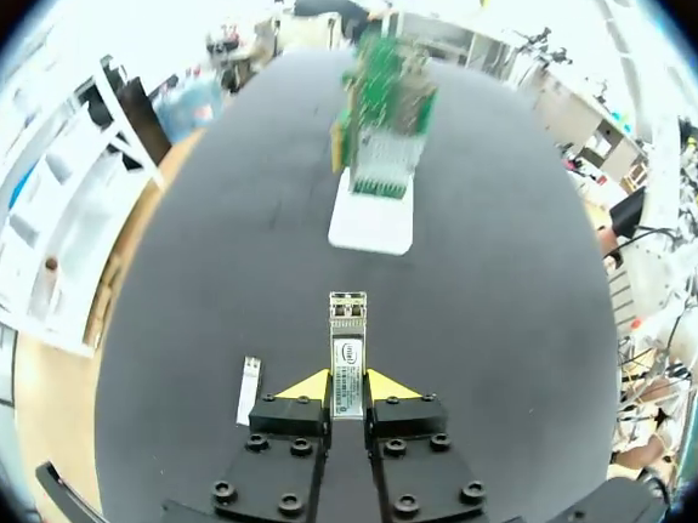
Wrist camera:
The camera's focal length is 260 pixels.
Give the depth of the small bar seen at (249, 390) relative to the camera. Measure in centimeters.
Approximately 17.7 cm.

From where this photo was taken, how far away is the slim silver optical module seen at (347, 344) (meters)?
Approximately 0.103 m.

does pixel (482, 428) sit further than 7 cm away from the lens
Yes

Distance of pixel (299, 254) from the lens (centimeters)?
Roughly 24.4 cm.

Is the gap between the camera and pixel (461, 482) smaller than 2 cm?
No

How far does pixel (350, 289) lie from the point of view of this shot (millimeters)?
Maybe 229 mm.

